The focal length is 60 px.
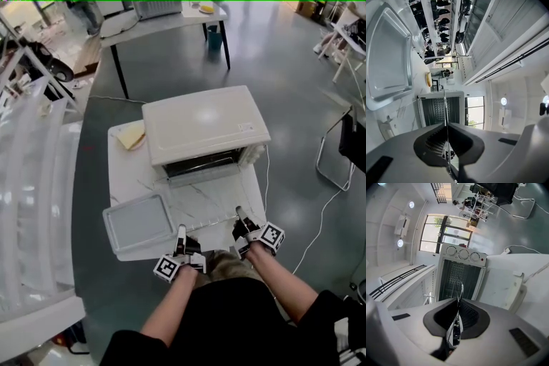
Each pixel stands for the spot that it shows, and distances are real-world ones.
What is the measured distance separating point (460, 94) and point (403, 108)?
0.905ft

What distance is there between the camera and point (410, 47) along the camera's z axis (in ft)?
0.617

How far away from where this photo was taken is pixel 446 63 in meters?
5.131

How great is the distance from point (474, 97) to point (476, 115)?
1723mm

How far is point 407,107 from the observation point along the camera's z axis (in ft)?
0.630

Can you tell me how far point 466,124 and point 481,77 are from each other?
3976 mm

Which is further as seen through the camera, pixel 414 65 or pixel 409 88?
pixel 414 65

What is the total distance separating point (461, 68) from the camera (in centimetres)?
500.2

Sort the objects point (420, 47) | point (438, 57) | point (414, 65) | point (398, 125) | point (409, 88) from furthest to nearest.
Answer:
1. point (438, 57)
2. point (420, 47)
3. point (414, 65)
4. point (409, 88)
5. point (398, 125)

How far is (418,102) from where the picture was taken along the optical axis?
0.258 metres

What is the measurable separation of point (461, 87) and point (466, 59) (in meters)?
2.245

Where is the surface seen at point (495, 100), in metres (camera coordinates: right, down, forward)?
(3.443, 0.815, 5.013)

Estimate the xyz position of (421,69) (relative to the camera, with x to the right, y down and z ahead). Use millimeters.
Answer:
(-276, -179, 394)

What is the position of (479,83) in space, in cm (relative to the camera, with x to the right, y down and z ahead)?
(194.6, -66.9, 519.6)

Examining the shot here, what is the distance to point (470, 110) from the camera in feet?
16.309

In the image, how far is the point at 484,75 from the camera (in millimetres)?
2686

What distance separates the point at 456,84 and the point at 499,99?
4.070 m

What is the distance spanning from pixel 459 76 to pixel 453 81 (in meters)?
0.742

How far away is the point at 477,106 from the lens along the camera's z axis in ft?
16.922

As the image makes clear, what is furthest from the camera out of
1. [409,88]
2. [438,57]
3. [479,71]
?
[479,71]

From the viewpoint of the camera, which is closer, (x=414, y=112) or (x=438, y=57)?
(x=414, y=112)

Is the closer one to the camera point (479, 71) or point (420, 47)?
point (420, 47)

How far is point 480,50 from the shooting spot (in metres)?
2.534
